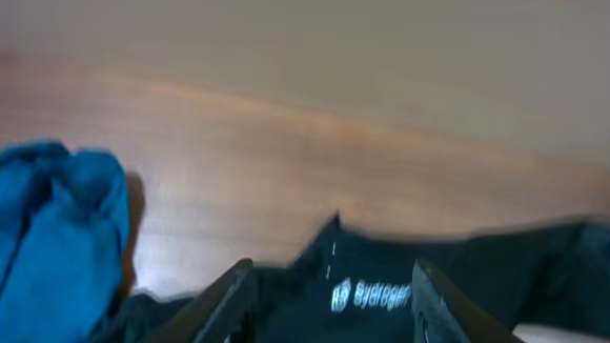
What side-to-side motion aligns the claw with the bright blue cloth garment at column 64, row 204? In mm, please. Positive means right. -285
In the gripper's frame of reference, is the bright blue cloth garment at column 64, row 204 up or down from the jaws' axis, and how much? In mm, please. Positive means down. 131
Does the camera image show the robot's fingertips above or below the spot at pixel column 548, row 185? below
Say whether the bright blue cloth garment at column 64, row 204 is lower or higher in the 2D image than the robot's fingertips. higher
